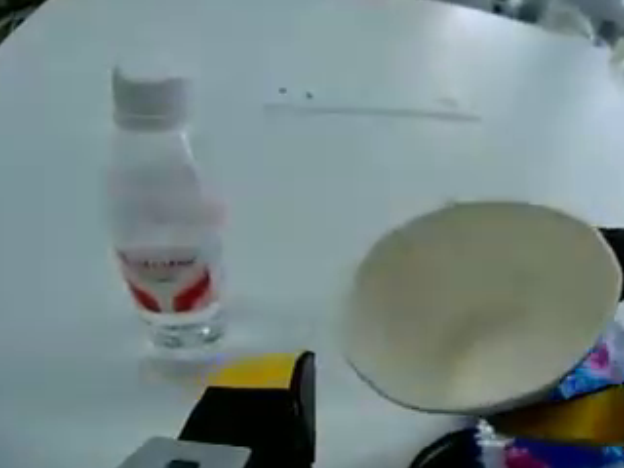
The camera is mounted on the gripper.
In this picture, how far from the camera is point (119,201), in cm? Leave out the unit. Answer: 15.1
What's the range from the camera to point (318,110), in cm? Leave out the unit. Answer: 45.6
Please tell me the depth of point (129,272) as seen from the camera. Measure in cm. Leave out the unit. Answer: 17.3
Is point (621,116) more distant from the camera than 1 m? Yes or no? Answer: No.
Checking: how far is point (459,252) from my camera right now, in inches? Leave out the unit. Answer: 4.3
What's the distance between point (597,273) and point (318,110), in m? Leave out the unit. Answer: 0.404
